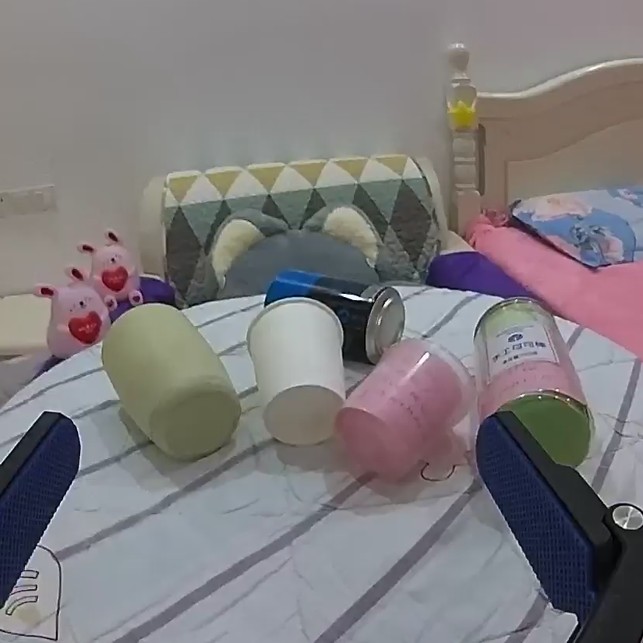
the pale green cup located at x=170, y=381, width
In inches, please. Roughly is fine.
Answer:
3 in.
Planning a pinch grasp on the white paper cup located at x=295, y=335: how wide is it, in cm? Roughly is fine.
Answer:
6 cm.
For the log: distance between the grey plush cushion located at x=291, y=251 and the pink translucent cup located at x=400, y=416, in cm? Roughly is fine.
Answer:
76 cm.
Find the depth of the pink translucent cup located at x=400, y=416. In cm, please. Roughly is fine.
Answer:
24 cm.
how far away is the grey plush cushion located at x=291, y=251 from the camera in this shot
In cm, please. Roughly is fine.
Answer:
100 cm.
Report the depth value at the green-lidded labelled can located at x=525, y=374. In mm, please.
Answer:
232 mm.
